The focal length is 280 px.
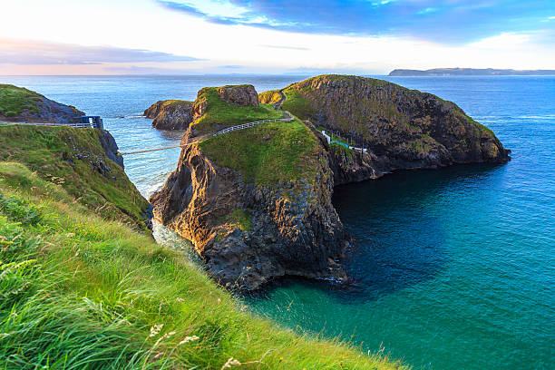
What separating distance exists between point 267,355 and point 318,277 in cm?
3161

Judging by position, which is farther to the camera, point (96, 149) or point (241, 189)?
point (241, 189)

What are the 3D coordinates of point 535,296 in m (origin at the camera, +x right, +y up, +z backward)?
(28.34, -12.30, -31.27)

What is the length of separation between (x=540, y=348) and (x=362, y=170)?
175 feet

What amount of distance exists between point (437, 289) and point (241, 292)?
74.2 feet

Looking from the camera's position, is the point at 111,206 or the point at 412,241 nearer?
the point at 111,206

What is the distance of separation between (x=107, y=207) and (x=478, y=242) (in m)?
47.2

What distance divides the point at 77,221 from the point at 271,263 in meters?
28.5

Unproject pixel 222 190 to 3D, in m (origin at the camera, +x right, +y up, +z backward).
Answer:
(-8.35, -0.90, -43.31)

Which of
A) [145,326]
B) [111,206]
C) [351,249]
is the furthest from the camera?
[351,249]

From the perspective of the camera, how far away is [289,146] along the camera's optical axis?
47875 mm

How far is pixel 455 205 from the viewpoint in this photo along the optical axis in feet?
182

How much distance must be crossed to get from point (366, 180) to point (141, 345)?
74.9 meters

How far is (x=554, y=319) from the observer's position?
2848 centimetres

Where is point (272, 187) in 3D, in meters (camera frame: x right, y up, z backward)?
(-0.72, -0.33, -41.34)

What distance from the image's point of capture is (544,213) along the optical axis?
49000 millimetres

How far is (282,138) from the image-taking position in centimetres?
4997

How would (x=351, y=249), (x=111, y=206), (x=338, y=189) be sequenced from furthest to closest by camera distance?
(x=338, y=189), (x=351, y=249), (x=111, y=206)

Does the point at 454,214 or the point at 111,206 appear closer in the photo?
the point at 111,206

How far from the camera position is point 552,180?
64.1m

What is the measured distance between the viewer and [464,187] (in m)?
65.9

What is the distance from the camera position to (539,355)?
24875mm

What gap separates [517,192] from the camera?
5972 centimetres
